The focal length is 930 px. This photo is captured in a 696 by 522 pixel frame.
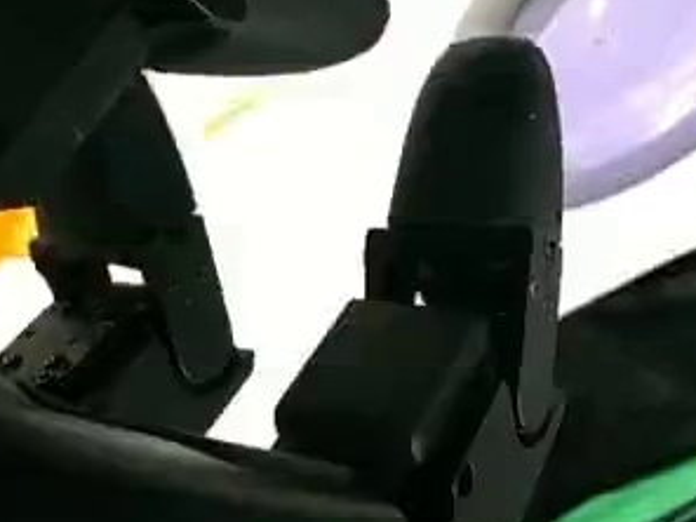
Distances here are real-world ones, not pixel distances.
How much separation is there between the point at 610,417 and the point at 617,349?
0.079 metres

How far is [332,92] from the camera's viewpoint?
0.318 meters

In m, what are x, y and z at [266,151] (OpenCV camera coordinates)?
(-0.027, -0.038, 0.326)

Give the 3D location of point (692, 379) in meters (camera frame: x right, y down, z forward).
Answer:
(0.385, 0.133, 0.998)

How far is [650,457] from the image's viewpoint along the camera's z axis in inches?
37.85

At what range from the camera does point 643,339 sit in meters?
1.011

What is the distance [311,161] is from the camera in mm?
343

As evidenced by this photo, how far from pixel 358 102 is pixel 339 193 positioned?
5.0 cm

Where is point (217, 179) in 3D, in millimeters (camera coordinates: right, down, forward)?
(-45, -28, 326)

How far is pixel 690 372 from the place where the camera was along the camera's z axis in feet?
3.284

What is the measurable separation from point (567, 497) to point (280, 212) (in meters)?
0.685

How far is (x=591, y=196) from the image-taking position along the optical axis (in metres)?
0.441

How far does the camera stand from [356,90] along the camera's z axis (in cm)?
32.3

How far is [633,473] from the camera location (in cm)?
95.3

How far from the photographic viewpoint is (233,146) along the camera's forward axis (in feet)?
1.040
